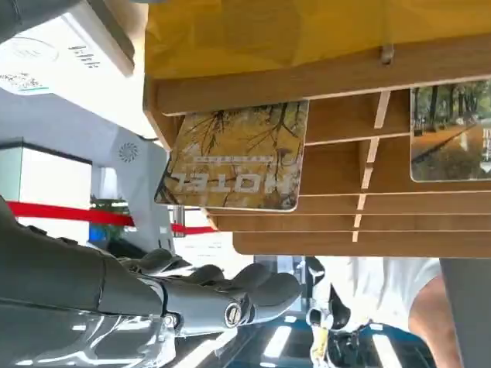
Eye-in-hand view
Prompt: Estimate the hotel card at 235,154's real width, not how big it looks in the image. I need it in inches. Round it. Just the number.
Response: 2

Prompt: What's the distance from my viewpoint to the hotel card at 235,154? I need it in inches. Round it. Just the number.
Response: 5

